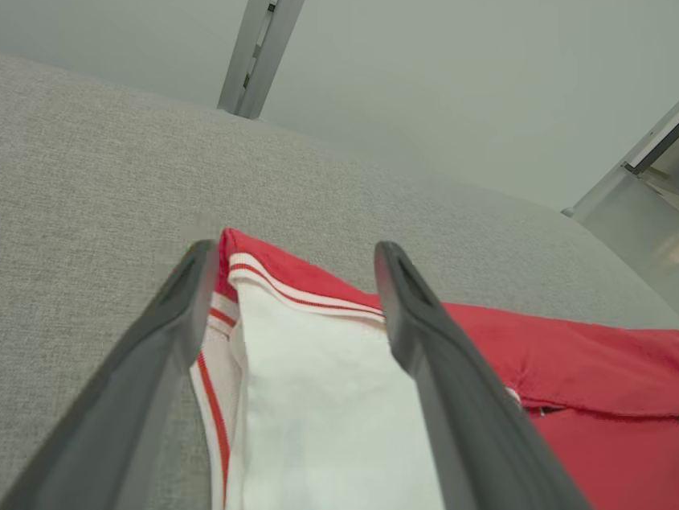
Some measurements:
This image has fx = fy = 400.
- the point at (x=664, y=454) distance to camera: 0.287 m.
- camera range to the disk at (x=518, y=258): Not in view.
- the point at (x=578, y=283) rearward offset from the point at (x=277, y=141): 0.074 m.
